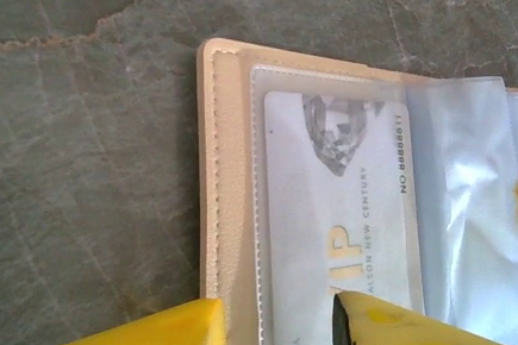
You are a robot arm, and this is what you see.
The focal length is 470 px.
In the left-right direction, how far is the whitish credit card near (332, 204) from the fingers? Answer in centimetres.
1.5 right

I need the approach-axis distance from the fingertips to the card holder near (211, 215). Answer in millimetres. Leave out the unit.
22

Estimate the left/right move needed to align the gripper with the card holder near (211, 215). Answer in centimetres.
1.6 left

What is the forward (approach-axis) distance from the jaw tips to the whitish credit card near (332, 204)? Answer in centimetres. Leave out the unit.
4.0

